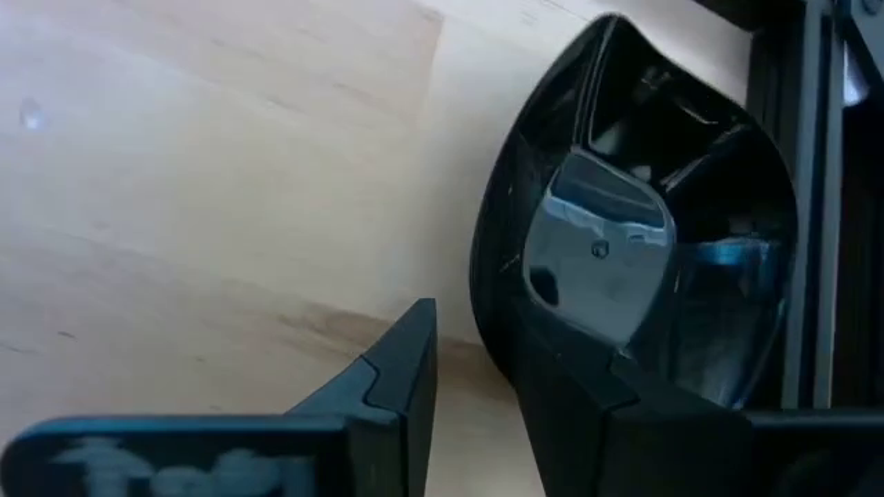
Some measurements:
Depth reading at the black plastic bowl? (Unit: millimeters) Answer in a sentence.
From the lens, the black plastic bowl is about 113 mm away.

